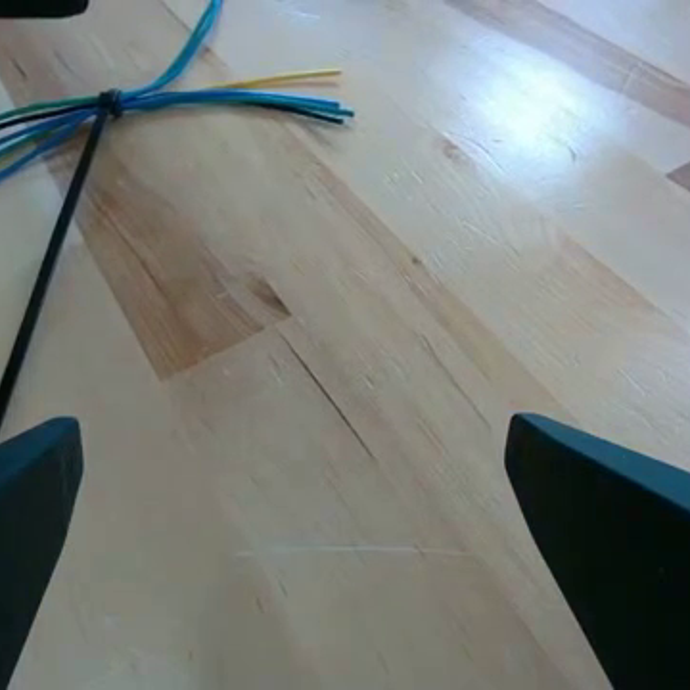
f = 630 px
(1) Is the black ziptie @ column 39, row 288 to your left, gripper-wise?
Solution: yes
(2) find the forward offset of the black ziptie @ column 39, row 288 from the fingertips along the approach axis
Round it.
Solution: 4 inches
